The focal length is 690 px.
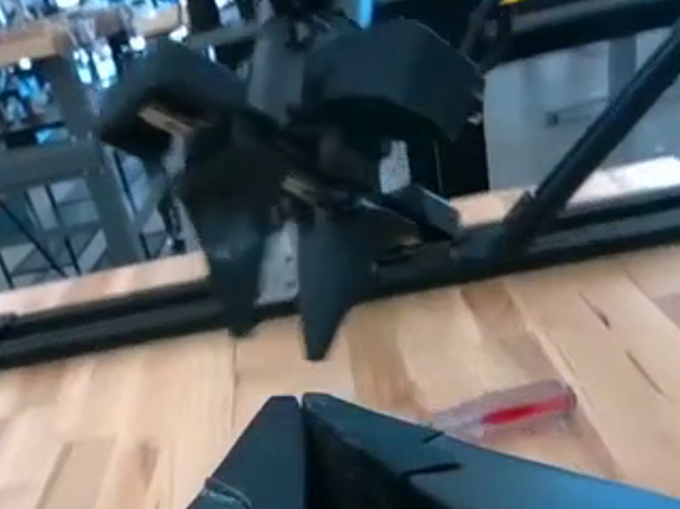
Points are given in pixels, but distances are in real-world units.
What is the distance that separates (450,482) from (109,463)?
0.44m

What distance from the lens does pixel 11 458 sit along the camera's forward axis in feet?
1.56

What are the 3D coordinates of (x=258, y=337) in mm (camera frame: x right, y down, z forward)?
(-69, 70, 574)

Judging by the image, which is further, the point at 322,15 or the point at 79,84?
the point at 79,84

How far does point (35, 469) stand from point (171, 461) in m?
0.11

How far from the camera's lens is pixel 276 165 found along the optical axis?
29.1 centimetres

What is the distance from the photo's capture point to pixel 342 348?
21.25 inches

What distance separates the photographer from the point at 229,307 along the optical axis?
292mm

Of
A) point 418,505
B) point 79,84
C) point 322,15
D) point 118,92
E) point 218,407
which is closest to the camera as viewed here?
point 418,505

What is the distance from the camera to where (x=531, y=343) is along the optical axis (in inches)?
19.91

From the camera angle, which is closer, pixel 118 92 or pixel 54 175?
pixel 118 92

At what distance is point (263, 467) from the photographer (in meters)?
0.07

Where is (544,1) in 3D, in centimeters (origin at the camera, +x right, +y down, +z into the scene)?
(28.6, -36.0, 105.6)

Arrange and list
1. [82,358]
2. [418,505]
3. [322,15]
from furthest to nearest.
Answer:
[82,358] > [322,15] > [418,505]

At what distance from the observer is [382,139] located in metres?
0.32

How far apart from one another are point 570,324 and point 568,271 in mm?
81

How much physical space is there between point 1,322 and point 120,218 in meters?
1.54

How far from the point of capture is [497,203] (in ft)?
2.30

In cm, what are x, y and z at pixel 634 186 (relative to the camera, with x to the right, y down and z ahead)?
(26.7, -6.1, 67.8)

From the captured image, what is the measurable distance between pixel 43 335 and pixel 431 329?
13.98 inches

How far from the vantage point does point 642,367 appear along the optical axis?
0.46 metres

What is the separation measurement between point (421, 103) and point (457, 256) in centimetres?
32.4

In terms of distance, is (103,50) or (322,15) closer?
(322,15)
